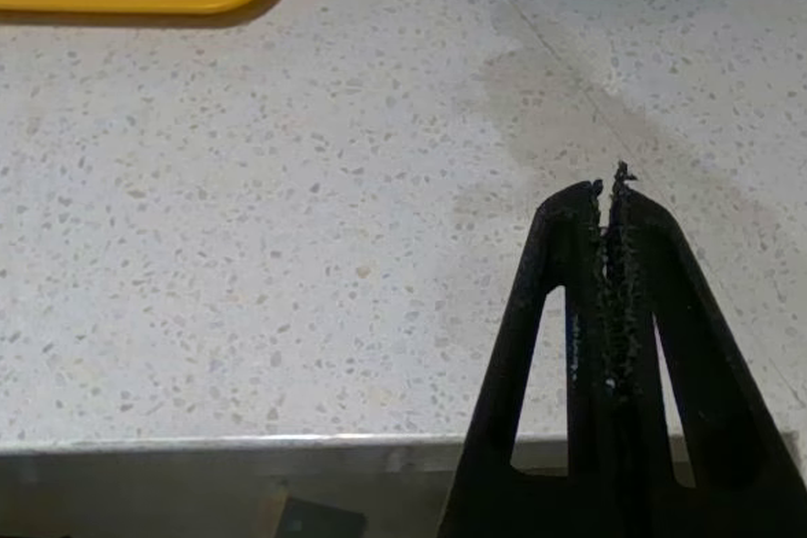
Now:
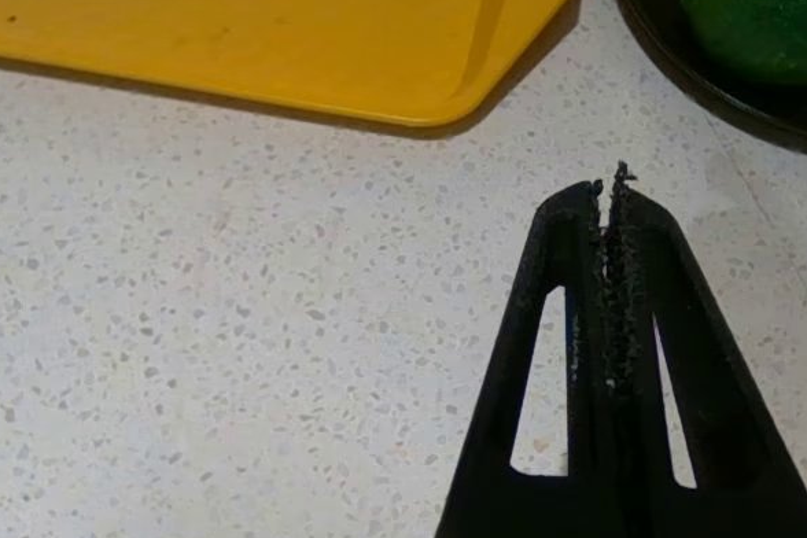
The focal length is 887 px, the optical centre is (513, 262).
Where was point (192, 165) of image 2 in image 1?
out of view
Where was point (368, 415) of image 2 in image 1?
[198, 272]
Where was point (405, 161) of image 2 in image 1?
[206, 48]
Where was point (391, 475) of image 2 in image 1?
[226, 320]
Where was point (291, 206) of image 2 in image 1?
[100, 102]
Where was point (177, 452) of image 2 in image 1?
[16, 332]
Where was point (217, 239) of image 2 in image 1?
[30, 141]
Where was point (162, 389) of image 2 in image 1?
out of view
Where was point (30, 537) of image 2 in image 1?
out of view
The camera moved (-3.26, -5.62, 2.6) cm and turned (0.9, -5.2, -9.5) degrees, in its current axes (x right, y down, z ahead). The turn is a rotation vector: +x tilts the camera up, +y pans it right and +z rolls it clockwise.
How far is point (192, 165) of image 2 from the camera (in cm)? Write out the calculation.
Same point in image 1: out of view, so can't triangulate
Depth by eye ≈ 32.1 cm
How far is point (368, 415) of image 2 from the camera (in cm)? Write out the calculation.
Same point in image 1: (198, 272)
Lens distortion: small
Corrected for the turn = (198, 272) rotated by (-0.9, 5.2, 9.5) degrees = (287, 241)
Parallax in y = 241 - 415 = -174 px
Pixels from centre = 241 - 262 = -21 px
Depth = (focal length * move down - pixels from centre * move ahead) / parallax = (887 * (-5.62) - (-21) * 2.6) / (-174) = (-4984.94 - (-54.6)) / (-174) = -4930.34 / (-174) = 28.3 cm
